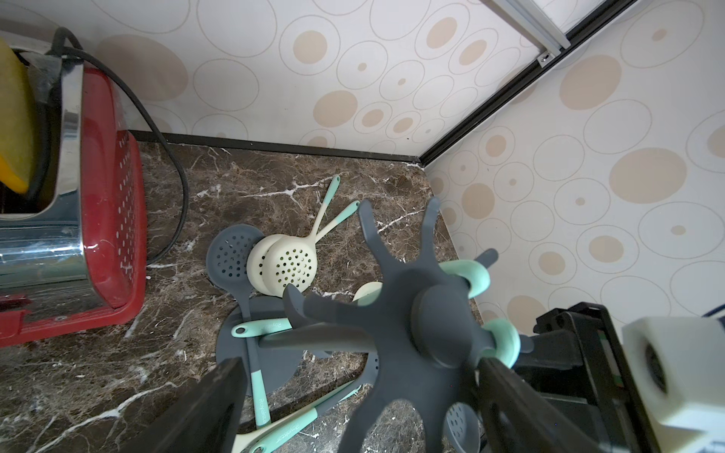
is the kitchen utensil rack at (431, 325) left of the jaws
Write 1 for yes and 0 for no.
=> 0
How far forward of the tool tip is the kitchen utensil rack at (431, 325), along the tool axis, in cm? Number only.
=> 0.8
